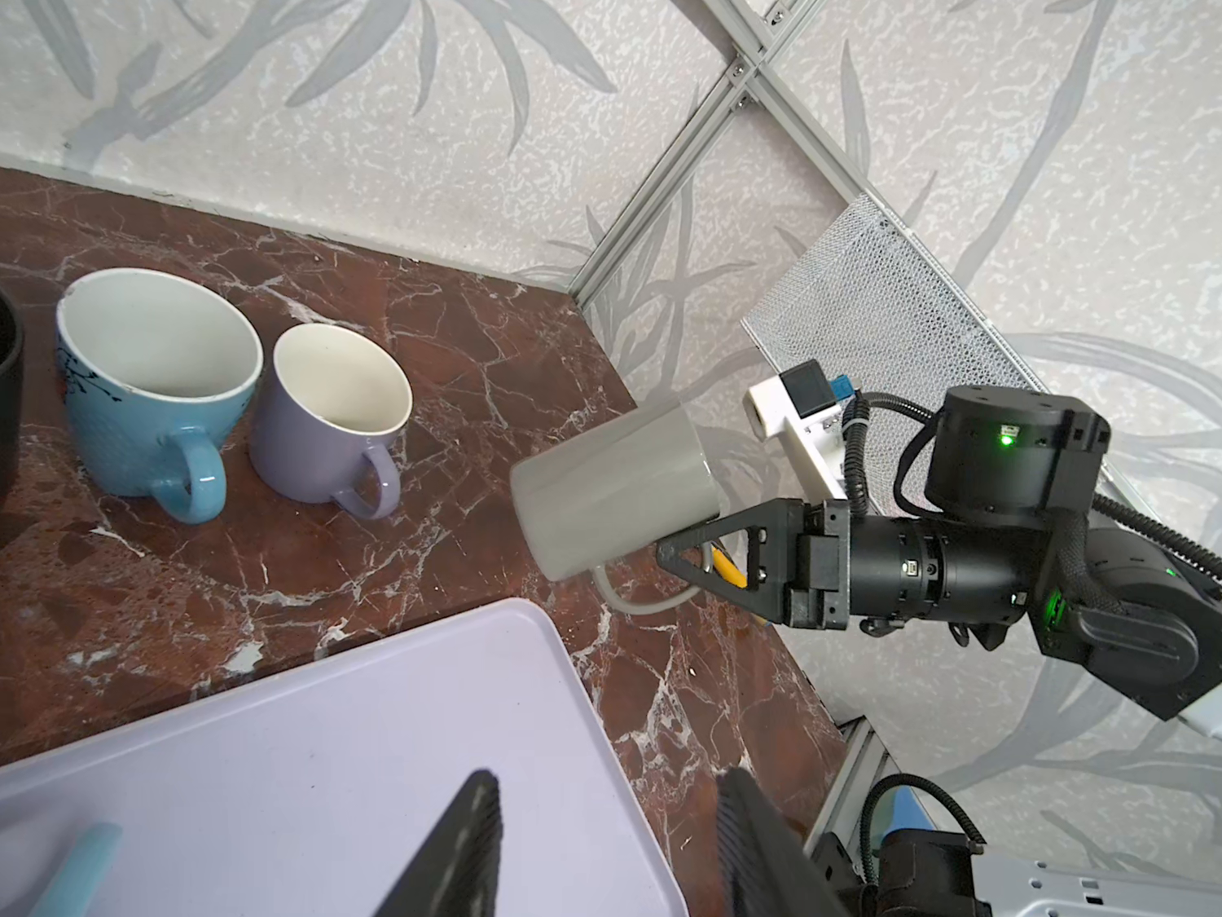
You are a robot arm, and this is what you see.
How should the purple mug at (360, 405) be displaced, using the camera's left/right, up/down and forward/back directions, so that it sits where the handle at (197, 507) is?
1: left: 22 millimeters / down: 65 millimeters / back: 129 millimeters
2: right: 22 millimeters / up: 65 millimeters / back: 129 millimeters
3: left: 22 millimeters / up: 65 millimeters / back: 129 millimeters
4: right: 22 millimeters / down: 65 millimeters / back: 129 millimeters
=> 1: left: 22 millimeters / down: 65 millimeters / back: 129 millimeters
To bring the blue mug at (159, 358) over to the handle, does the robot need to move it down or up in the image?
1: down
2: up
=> 1: down
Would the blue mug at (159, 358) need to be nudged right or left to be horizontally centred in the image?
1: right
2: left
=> 1: right
